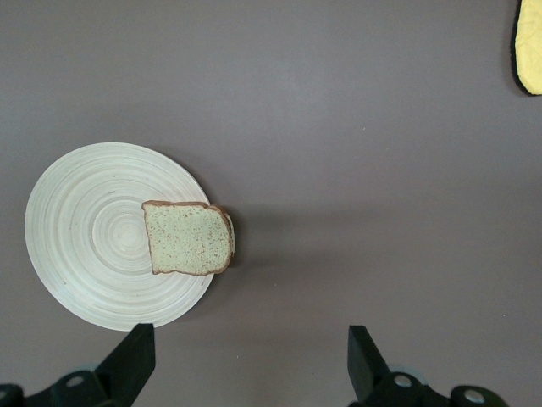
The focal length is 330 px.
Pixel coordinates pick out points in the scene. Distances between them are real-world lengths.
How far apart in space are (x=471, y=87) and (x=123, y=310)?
0.647 meters

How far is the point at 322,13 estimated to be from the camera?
18.34 inches

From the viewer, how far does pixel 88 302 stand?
540mm

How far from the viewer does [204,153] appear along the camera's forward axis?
511mm

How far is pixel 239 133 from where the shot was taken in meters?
0.502

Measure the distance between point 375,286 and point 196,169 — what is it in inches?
13.69

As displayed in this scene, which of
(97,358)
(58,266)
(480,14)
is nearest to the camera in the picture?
(480,14)

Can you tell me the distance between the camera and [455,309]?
547 mm

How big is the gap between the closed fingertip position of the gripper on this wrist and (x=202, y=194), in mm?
345

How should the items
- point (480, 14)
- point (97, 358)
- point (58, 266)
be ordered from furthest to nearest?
point (97, 358) → point (58, 266) → point (480, 14)

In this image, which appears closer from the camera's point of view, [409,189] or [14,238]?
[409,189]

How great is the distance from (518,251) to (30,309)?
2.732 feet

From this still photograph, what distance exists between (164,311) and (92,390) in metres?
0.470

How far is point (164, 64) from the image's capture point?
485 mm

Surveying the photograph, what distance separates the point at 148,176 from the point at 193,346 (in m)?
0.306

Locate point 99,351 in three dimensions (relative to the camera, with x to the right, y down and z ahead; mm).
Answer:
(-314, 259, 586)

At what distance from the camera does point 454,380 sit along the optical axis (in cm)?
57.2

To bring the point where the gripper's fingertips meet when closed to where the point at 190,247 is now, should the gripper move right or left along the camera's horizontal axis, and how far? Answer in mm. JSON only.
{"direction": "left", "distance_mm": 112}

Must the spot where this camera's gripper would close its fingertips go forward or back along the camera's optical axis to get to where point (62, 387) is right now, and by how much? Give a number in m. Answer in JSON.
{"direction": "back", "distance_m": 0.064}

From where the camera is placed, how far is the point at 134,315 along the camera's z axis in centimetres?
54.4

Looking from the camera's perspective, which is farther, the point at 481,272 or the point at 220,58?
the point at 481,272

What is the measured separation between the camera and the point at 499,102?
480 mm

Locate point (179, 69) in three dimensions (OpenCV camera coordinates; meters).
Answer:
(-0.139, -0.204, 0.486)

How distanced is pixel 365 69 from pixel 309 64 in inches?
3.23

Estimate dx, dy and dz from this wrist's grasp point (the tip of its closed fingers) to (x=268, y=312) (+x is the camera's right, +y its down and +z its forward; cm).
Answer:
(0.1, 11.6, 39.3)

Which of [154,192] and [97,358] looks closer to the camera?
[154,192]

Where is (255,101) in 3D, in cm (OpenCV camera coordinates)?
(-2.7, -15.9, 49.2)
